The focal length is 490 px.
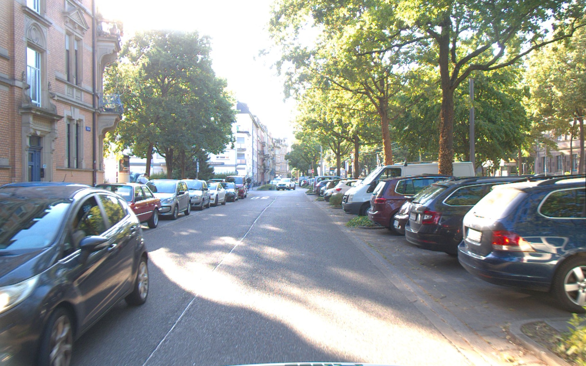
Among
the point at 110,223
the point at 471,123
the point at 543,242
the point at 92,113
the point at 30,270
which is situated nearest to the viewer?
the point at 30,270

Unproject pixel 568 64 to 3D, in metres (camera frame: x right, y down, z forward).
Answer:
(21.95, -8.91, 39.93)

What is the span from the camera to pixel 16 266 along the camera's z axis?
3.73 meters

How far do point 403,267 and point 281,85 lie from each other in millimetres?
20789

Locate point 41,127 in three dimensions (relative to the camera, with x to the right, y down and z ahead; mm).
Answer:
(-9852, -1949, 18950)

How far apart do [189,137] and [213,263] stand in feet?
93.7

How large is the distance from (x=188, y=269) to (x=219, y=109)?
1497 inches

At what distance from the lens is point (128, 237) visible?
18.0 ft

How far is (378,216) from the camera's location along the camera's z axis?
1364cm

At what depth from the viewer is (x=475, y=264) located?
6.17 meters

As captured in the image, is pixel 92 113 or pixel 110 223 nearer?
pixel 110 223

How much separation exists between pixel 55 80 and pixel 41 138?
8.23ft

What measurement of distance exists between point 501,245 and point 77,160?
21.2 m

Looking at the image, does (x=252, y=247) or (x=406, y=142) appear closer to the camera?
(x=252, y=247)

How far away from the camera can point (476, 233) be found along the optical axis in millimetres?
6485

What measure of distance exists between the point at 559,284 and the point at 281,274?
4070 millimetres

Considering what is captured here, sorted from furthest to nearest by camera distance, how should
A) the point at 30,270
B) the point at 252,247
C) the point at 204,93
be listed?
the point at 204,93 → the point at 252,247 → the point at 30,270

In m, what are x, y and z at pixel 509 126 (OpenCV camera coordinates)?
(12.87, -3.13, 29.97)

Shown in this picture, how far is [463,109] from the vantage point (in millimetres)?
29612

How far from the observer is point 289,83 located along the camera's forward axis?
2637 cm

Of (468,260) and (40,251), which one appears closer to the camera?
(40,251)

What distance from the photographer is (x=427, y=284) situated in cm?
730

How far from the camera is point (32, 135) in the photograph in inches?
715
